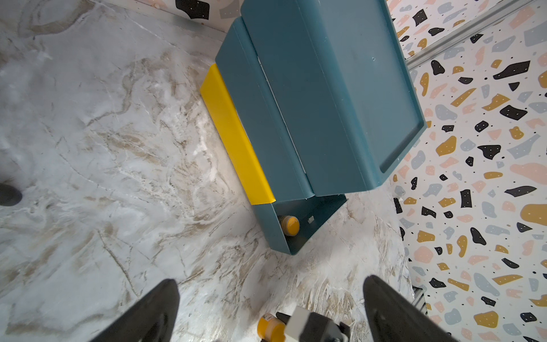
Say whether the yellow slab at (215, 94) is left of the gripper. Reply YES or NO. YES
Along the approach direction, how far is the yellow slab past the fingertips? 0.241 metres forward.
